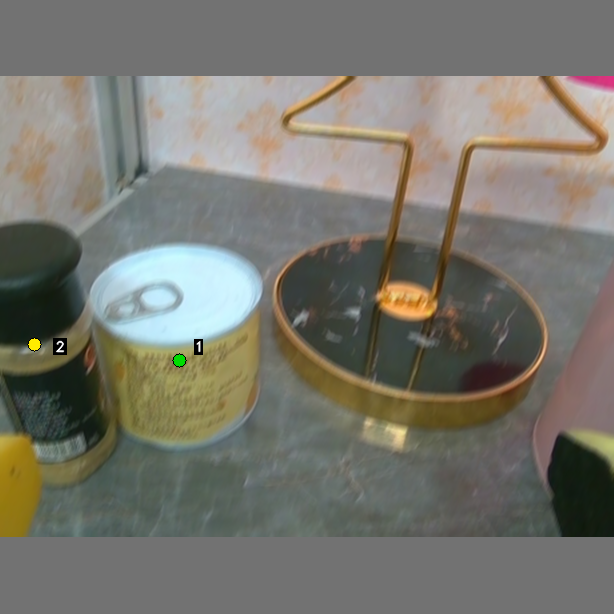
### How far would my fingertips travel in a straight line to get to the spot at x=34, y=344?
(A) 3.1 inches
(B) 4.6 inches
B

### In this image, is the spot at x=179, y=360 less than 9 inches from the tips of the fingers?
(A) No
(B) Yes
B

